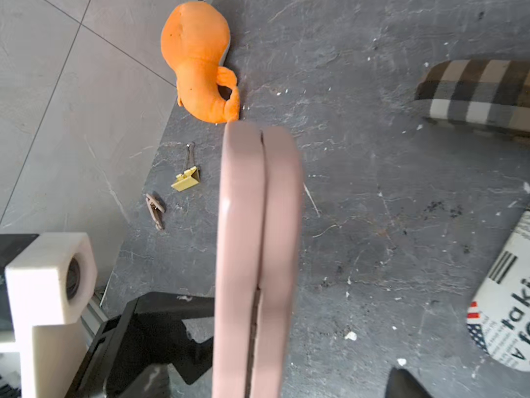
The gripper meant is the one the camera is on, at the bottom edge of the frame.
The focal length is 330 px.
Would the gripper still be short of the case after advancing 0.05 metres in the direction it points? Reply YES or NO.
Answer: NO
Does the extended centerline of the gripper come within 0.035 metres of the case? Reply YES or NO.
Answer: YES
